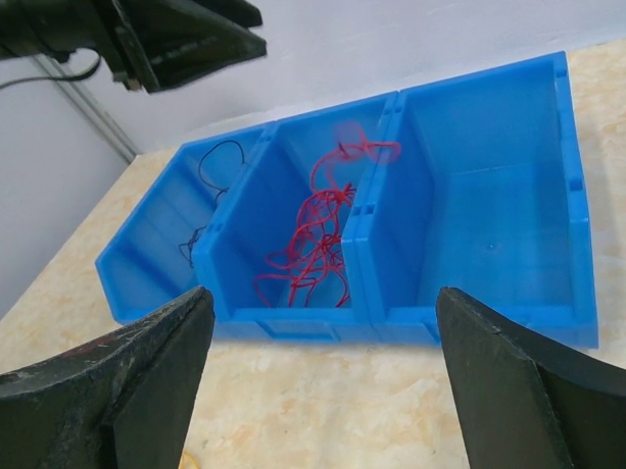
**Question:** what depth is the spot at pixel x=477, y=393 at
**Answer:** About 10.7 centimetres from the camera.

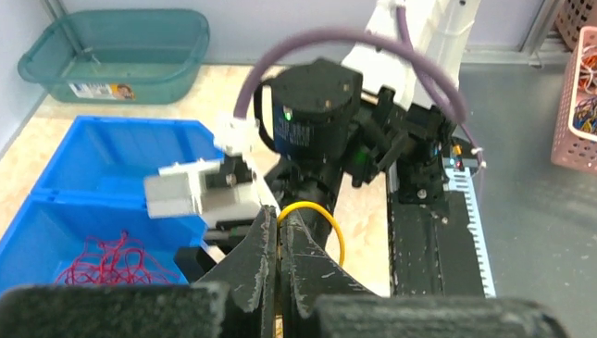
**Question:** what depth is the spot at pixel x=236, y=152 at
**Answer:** About 21.7 centimetres from the camera.

